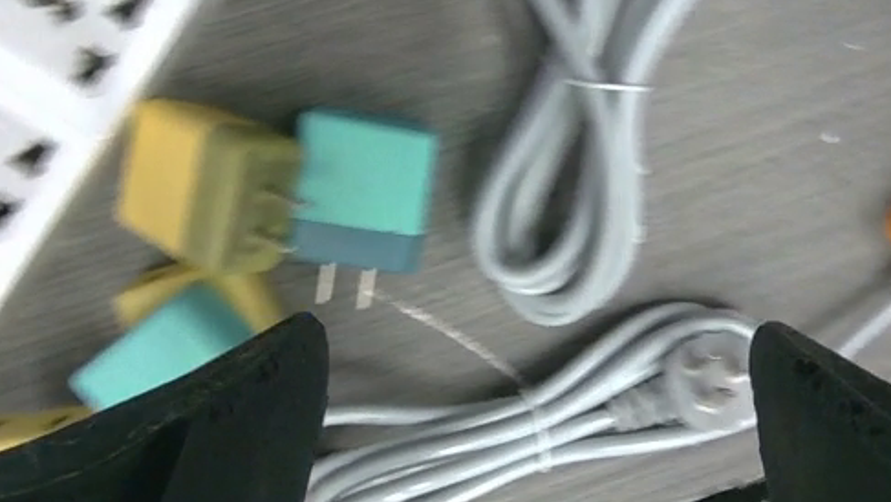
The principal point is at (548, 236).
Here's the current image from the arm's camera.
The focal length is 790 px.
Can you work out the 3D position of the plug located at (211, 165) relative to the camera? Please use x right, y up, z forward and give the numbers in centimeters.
[-9.0, 1.9, 21.1]
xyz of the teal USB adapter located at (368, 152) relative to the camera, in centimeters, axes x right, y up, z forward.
[-5.3, 2.5, 23.4]
